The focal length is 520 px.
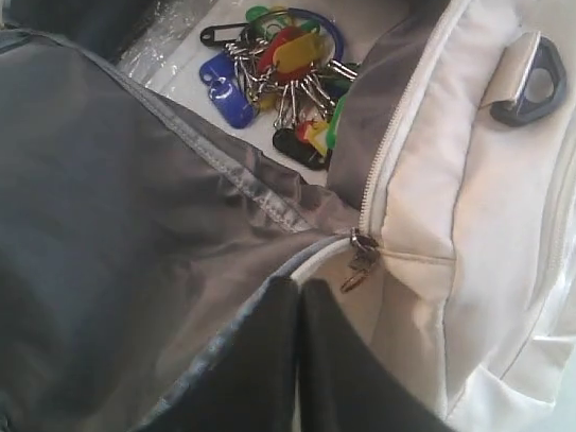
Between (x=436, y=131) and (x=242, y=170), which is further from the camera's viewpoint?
(x=242, y=170)

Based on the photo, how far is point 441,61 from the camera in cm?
24.3

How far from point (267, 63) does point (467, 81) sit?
0.683 feet

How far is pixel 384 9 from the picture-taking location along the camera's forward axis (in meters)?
0.423

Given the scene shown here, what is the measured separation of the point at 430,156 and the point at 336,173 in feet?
0.347

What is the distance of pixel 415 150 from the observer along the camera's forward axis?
0.232 metres

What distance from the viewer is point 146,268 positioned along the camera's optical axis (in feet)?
1.192

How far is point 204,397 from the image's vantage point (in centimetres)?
7.3

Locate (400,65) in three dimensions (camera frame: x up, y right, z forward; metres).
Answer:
(0.092, 0.069, 0.313)

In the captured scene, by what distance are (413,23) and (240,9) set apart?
0.173 metres

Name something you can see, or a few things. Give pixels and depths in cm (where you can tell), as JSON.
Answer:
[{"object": "key tags", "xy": [281, 67], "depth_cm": 41.4}, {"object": "black D-ring", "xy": [535, 78]}, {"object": "shiny clear sheet", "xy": [175, 35]}]

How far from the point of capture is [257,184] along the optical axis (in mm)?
340

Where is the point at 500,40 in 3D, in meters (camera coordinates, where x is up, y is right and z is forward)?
(0.087, 0.105, 0.253)

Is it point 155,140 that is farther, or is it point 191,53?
point 191,53

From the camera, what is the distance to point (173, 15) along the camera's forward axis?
45.3 centimetres

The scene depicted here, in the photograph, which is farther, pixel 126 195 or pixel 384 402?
pixel 126 195

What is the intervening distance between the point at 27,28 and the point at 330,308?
1.225 ft

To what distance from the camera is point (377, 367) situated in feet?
0.272
